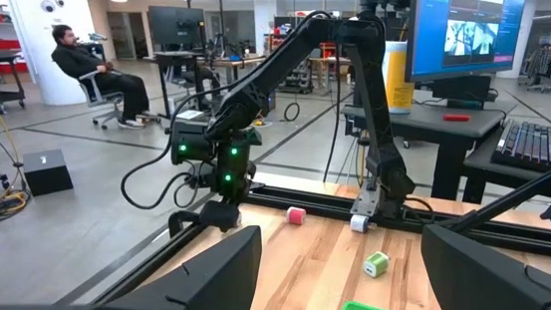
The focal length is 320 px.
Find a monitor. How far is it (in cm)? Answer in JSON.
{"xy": [176, 22], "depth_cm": 386.0}
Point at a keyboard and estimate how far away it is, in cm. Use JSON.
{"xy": [526, 151], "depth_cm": 86.7}
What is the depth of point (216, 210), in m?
0.569
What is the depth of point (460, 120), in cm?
99.6
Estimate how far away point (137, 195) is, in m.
2.688
